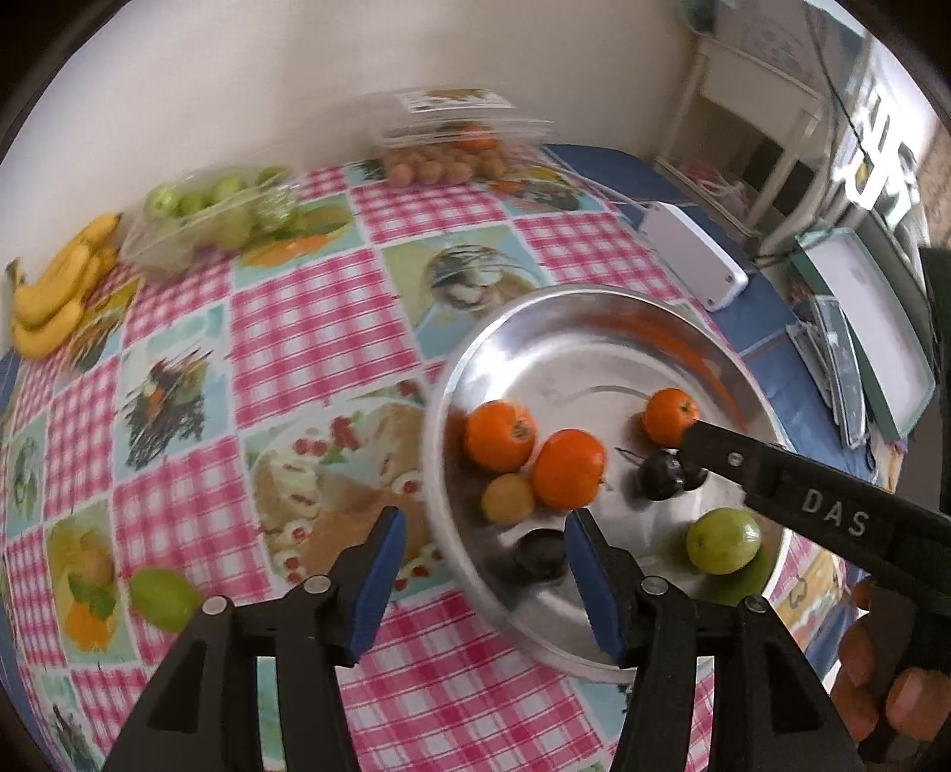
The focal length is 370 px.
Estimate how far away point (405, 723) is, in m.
0.129
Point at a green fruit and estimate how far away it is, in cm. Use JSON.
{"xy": [721, 541], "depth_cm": 15.7}
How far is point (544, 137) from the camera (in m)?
0.280
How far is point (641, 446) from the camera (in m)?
0.212
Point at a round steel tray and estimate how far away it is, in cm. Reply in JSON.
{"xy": [594, 314], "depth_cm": 22.7}
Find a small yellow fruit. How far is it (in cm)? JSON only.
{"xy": [506, 497], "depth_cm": 16.8}
